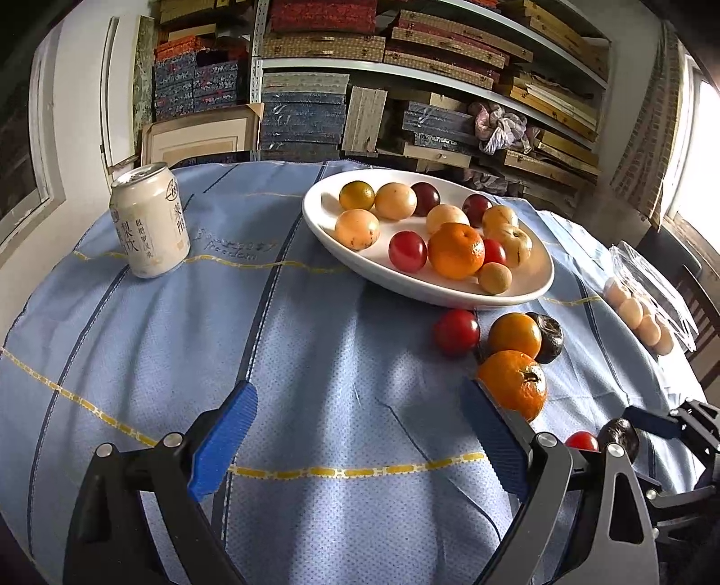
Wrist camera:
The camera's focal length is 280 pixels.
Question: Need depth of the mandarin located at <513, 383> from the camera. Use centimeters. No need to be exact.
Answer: ~12 centimeters.

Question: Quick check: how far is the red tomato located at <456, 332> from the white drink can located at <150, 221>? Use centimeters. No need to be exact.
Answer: ~23 centimeters.

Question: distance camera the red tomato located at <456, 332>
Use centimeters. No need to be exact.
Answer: ~16 centimeters.

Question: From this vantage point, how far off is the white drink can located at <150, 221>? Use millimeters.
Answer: ~158 millimeters.

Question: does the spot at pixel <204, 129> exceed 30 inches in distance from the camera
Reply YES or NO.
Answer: YES.

